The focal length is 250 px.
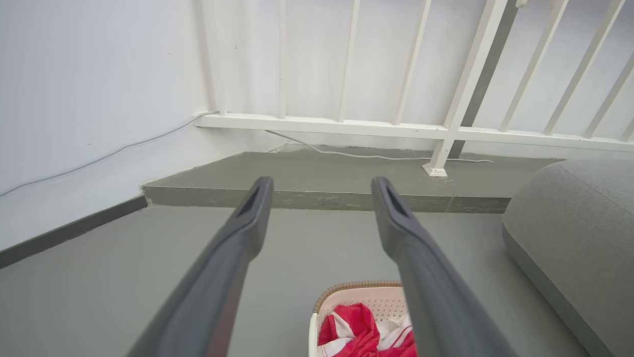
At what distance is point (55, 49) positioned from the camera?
47.7cm

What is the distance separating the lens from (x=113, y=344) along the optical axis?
1.551 ft

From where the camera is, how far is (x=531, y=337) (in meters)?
0.542

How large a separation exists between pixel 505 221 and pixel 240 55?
0.950 m

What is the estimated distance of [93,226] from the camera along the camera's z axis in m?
0.699

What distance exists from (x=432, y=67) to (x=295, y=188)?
72.6 cm

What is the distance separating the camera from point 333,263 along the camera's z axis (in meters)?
0.679

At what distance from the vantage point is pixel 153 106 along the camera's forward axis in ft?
2.216

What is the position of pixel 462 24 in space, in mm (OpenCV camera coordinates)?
(535, -565, 875)

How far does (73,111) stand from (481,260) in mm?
1143

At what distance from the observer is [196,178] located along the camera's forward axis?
0.822 meters

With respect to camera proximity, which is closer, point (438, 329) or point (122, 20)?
point (438, 329)

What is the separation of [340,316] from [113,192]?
72.0 cm

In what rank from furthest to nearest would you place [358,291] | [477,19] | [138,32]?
[477,19], [138,32], [358,291]

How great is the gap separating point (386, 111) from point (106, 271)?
1080 millimetres

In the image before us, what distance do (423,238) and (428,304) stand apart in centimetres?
2.0

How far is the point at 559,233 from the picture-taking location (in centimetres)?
52.9

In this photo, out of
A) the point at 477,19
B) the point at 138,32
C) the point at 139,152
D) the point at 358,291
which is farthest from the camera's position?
the point at 477,19

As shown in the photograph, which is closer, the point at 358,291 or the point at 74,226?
the point at 358,291

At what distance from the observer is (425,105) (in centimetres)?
105.5

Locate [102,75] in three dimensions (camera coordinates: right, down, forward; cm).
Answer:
(-51.9, -25.0, 56.2)

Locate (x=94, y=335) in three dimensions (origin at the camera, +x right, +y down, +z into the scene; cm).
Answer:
(-45.6, 32.4, 48.0)
